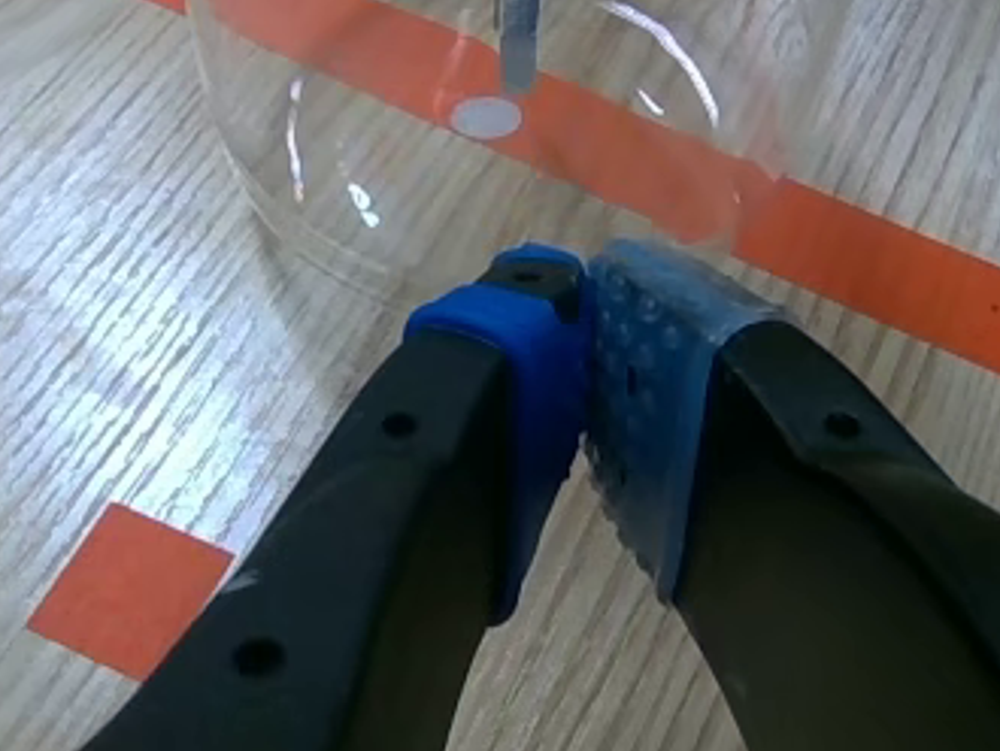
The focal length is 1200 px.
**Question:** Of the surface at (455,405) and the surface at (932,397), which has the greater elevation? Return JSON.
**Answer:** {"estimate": "surface at (455,405)"}

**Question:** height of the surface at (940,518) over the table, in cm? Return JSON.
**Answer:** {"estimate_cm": 7.3}

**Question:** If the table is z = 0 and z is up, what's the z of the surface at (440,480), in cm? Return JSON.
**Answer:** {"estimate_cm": 6.6}

